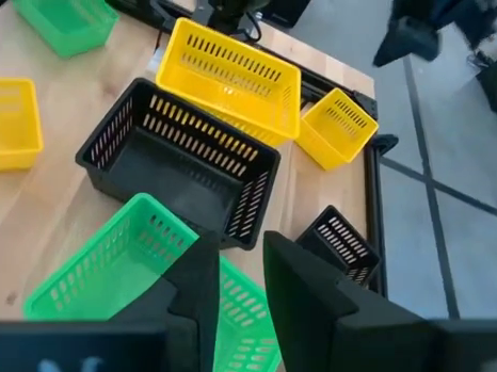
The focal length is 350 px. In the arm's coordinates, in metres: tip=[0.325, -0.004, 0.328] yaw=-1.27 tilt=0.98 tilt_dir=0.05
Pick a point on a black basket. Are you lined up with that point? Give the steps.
Black basket: pixel (160, 150)
Where the gripper would land if it went straight down: (112, 364)
Error right in the image ≈ 0.004 m
Error up in the image ≈ 0.185 m
Image right, in the arm's axes = (cos(yaw), sin(yaw)) = (cos(-1.27), sin(-1.27)) = (0.296, -0.955)
Image up, in the arm's axes = (-sin(yaw), cos(yaw)) = (0.955, 0.296)
Move = error right · image right + error up · image up = 0.004 · (0.296, -0.955) + 0.185 · (0.955, 0.296) = (0.178, 0.051) m
New position = tip + move = (0.325, -0.004) + (0.178, 0.051) = (0.503, 0.047) m
Distance to move = √(0.178² + 0.051²) = 0.185 m
Lined up (within 0.02 m)? 0.185 ≥ 0.02, so no
